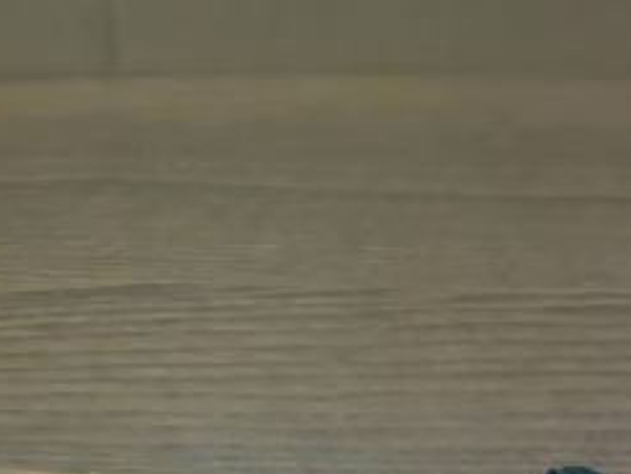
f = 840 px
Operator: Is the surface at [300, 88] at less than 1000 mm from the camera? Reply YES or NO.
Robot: YES
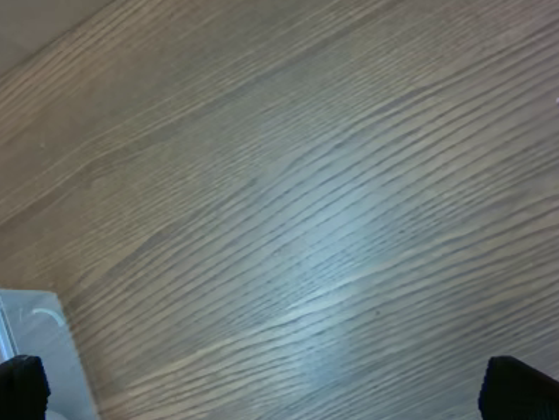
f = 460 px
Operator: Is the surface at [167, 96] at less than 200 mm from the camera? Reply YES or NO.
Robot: NO
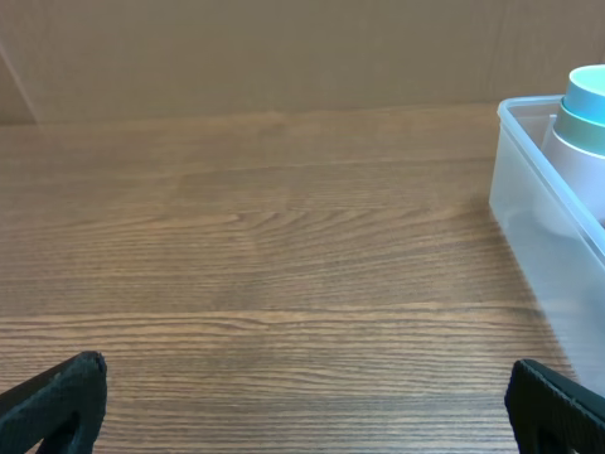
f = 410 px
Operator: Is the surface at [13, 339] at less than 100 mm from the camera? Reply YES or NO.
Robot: NO
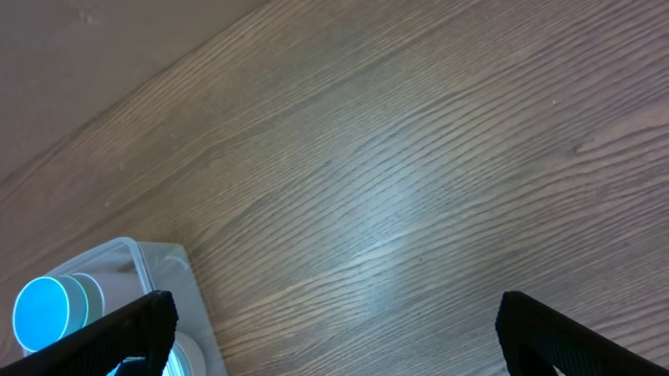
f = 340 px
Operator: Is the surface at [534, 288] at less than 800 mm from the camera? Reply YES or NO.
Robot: YES
